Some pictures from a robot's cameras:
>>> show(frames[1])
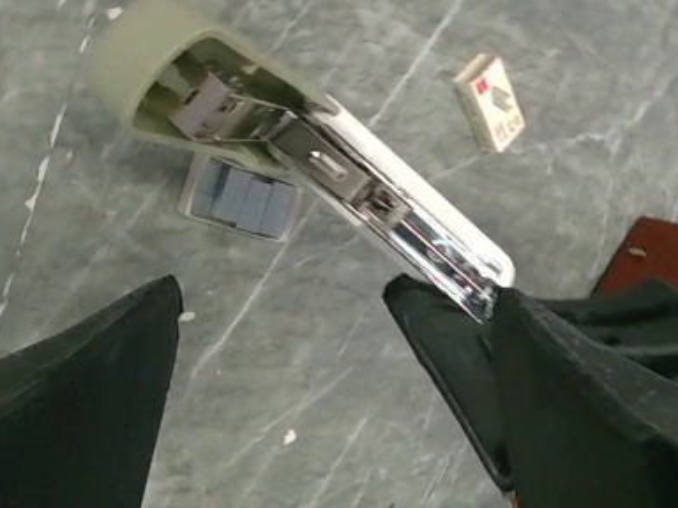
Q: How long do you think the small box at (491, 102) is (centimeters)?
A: 5.9
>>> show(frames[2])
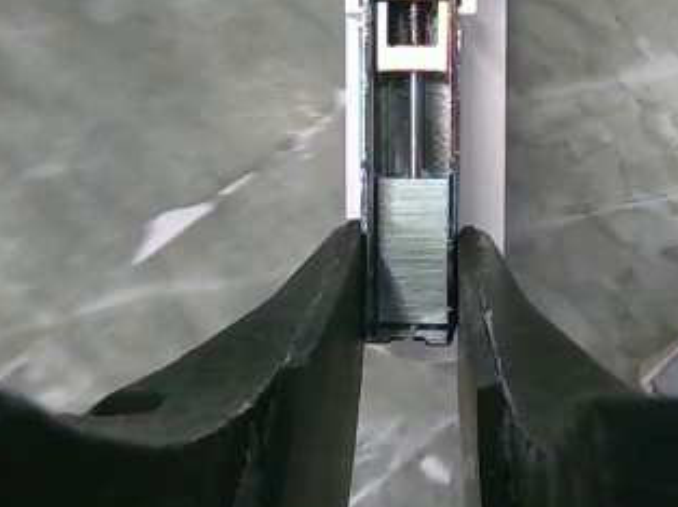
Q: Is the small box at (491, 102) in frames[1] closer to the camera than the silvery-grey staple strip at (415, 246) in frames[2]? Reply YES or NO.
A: NO.
